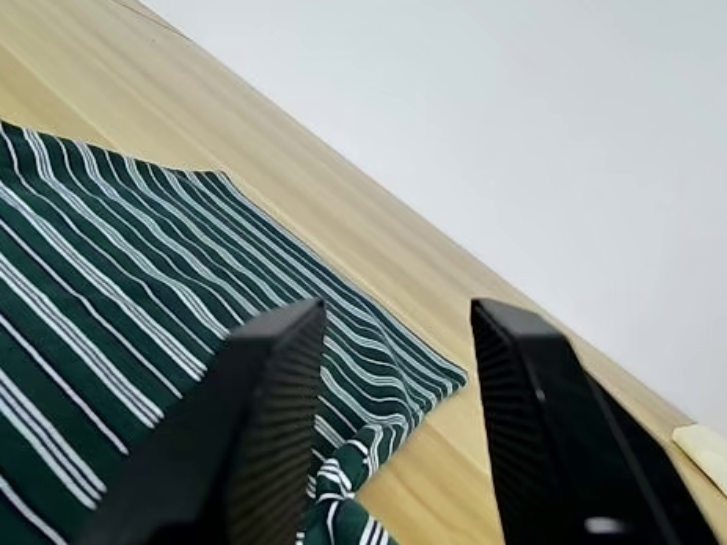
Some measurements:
Is the point at (273,390) in excess of 0.1 m from the lens? True or false?

false

The point at (570,399) or the point at (131,322), which one's closer?

the point at (570,399)

Guess how far the point at (438,3) is from the lens.

roughly 0.641 m

Length of the straight line joining the point at (518,219) and the point at (273,390)?

roughly 0.652 m

Figure out whether the point at (80,421) or the point at (518,219) is nearer the camera.

the point at (80,421)

What depth does the camera see the point at (223,19) at?

roughly 0.725 m

